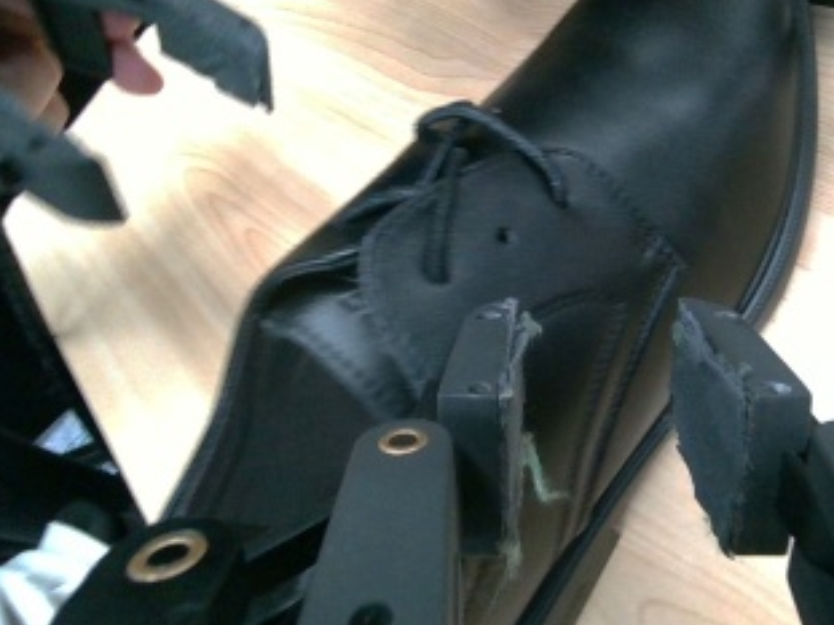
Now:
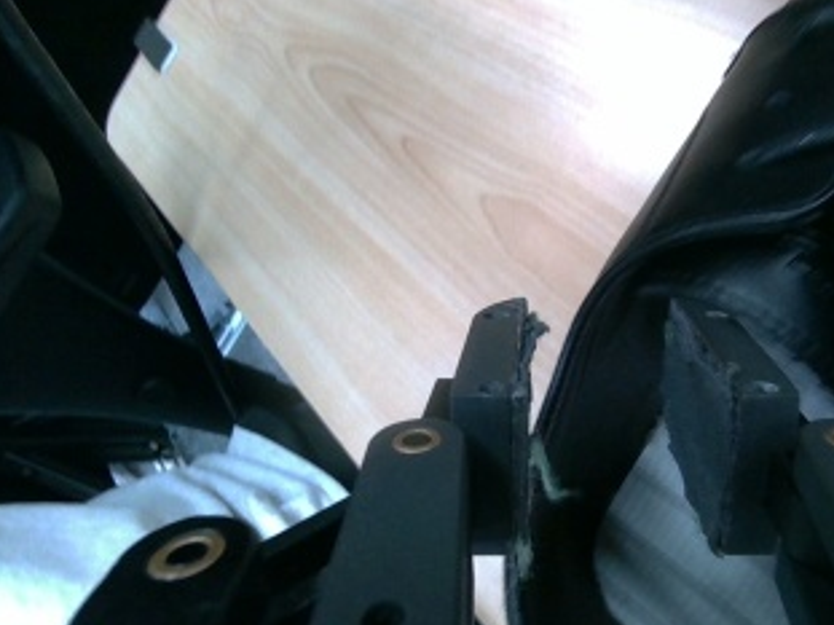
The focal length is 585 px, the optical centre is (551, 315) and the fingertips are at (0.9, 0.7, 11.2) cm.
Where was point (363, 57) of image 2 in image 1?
[229, 163]
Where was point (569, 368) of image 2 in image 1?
[230, 404]
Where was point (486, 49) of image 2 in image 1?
[325, 156]
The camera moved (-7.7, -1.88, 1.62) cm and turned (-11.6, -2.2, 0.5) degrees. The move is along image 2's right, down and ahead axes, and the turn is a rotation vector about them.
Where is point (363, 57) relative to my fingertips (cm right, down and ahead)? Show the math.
Match in image 1: (229, 163)
Lens distortion: small
Corrected for the turn = (229, 163) rotated by (11.6, 2.2, -0.5) degrees = (233, 35)
Disparity in x = 233 − 363 = -130 px
Pixels from centre = 233 − 551 = -318 px
Depth = (focal length × move right − pixels from centre × move ahead) ÷ disparity = (585 × (-7.7) − (-318) × 1.62) ÷ (-130) = (-4504.5 − (-515.16)) ÷ (-130) = -3989.34 ÷ (-130) = 30.7 cm
Right of the camera = (x − centre x) × depth ÷ focal length = (363 − 551) × 30.7 ÷ 585 = -9.9 cm
Down from the camera = (y − centre y) × depth ÷ focal length = (57 − 315) × 30.7 ÷ 585 = -13.5 cm
From the fingertips = (right, down, depth) − fingertips = (-9.9, -13.5, 30.7) − (0.9, 0.7, 11.2) = (-10.8, -14.2, 19.5) cm
Between the fingers? no
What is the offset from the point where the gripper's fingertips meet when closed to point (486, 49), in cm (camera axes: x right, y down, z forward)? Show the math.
Match in image 1: (325, 156)
Lens distortion: small
Corrected for the turn = (325, 156) rotated by (11.6, 2.2, -0.5) degrees = (332, 25)
Disparity in x = 332 − 486 = -154 px
Pixels from centre = 332 − 551 = -219 px
Depth = (focal length × move right − pixels from centre × move ahead) ÷ disparity = (585 × (-7.7) − (-219) × 1.62) ÷ (-154) = (-4504.5 − (-354.78)) ÷ (-154) = -4149.72 ÷ (-154) = 26.9 cm
Right of the camera = (x − centre x) × depth ÷ focal length = (486 − 551) × 26.9 ÷ 585 = -3.0 cm
Down from the camera = (y − centre y) × depth ÷ focal length = (49 − 315) × 26.9 ÷ 585 = -12.2 cm
From the fingertips = (right, down, depth) − fingertips = (-3.0, -12.2, 26.9) − (0.9, 0.7, 11.2) = (-3.9, -12.9, 15.7) cm
Between the fingers? no
